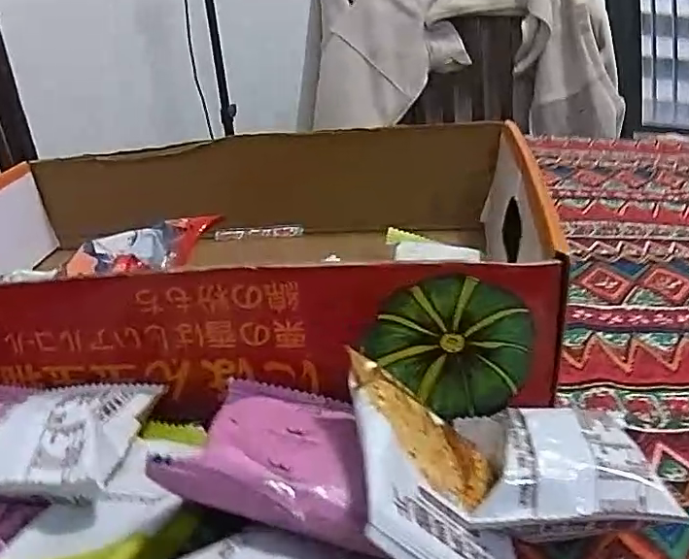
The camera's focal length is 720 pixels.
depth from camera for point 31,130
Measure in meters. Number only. 1.24
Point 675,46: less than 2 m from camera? No.
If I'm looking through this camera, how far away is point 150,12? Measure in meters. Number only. 1.88
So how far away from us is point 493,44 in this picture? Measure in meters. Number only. 1.19
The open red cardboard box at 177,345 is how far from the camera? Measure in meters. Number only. 0.26
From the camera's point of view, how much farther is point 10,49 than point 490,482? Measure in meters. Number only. 1.08
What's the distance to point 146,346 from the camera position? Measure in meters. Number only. 0.26
